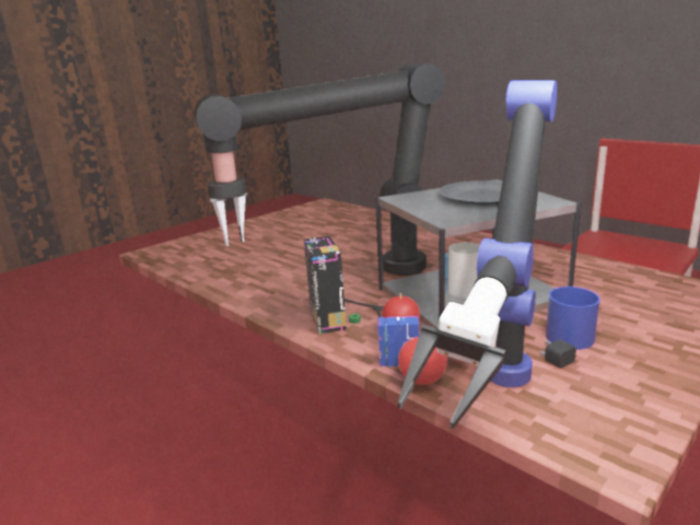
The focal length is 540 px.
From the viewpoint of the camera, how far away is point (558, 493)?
1510mm

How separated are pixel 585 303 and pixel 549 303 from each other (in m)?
0.085

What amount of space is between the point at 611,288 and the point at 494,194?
1.185 feet

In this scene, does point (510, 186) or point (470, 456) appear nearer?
point (510, 186)

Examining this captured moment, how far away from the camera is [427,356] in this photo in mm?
570

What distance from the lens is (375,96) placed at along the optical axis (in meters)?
1.200

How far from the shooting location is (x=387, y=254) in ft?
4.610

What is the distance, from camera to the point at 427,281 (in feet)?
4.158

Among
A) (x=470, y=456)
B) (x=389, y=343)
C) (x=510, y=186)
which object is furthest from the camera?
(x=470, y=456)

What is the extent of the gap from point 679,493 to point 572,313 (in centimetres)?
94.4

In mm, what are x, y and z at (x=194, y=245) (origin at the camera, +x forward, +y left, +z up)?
(1674, 474, 52)

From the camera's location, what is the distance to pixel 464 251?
47.60 inches

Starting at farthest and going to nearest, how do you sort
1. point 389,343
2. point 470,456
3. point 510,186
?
point 470,456 → point 389,343 → point 510,186

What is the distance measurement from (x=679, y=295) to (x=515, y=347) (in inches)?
21.68

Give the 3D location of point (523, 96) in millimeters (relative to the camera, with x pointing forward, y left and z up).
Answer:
(773, -255, 244)

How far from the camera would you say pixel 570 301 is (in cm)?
103.0

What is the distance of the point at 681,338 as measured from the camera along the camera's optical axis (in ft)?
3.222

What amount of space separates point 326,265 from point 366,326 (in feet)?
0.542

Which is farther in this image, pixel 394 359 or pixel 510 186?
pixel 394 359

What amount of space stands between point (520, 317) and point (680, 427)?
27.7 cm

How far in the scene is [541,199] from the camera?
111.7 cm

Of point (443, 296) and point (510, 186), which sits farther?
point (443, 296)

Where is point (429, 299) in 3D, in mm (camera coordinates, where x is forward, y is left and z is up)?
(1176, -176, -81)
